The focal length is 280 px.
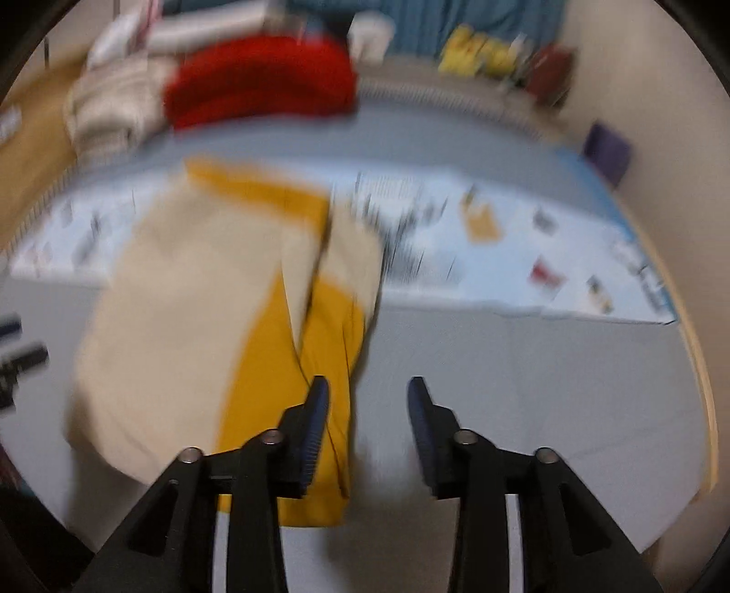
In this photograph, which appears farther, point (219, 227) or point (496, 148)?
point (496, 148)

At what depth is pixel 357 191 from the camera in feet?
1.483

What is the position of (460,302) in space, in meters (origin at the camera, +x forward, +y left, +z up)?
(0.336, -0.117, 0.009)

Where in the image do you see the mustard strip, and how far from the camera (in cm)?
(292,388), 19.8 cm

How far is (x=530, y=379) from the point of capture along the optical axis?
28.1cm

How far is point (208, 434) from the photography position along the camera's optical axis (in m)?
0.162

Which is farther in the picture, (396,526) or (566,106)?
(566,106)

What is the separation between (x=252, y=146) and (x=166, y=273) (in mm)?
469

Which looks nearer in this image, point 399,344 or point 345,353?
point 345,353

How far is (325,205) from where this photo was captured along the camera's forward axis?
301 millimetres

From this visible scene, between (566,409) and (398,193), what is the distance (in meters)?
0.420

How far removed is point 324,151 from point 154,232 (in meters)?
0.405

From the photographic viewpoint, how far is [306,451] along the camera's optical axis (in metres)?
0.073

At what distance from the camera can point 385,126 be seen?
642 millimetres

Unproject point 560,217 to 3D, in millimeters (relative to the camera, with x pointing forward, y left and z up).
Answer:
(485, -427, 202)

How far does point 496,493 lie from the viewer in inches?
2.09

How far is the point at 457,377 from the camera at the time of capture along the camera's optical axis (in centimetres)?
28.1

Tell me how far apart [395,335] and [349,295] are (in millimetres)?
72
